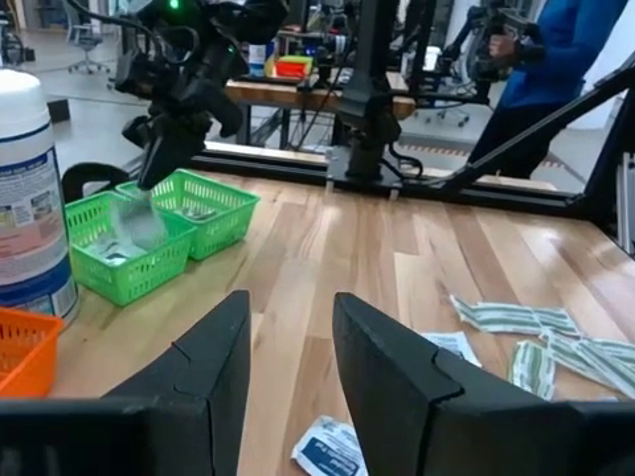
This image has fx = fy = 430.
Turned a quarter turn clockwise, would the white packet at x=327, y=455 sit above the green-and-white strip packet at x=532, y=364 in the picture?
Yes
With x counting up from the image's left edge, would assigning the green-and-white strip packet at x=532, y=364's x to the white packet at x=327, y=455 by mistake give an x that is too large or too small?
Too large
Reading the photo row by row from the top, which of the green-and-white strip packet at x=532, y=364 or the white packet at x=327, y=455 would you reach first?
The green-and-white strip packet
